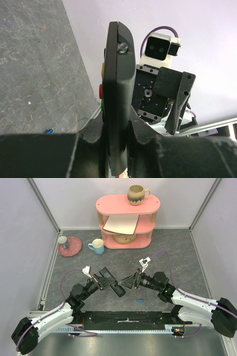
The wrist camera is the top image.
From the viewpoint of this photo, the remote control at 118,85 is 56 millimetres away.
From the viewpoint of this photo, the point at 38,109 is 341 millimetres away.
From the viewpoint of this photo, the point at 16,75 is 307 millimetres away.
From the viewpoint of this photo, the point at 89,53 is 779 millimetres away.
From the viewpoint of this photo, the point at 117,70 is 59 millimetres away.
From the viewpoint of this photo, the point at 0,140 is 31 millimetres away.
